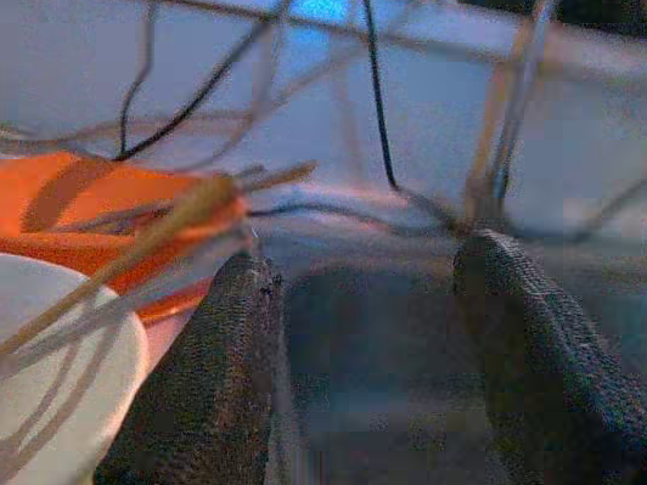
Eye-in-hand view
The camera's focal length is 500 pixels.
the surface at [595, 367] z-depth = 0.062 m
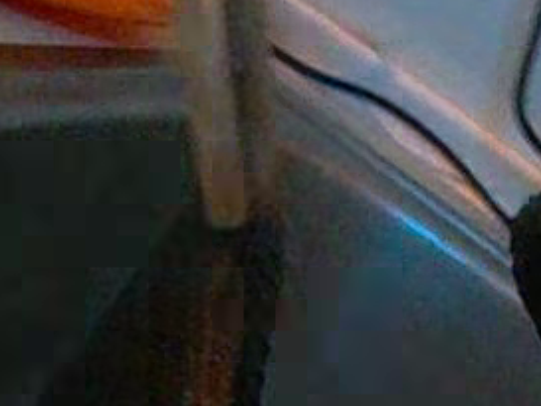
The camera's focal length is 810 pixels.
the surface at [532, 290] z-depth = 0.098 m
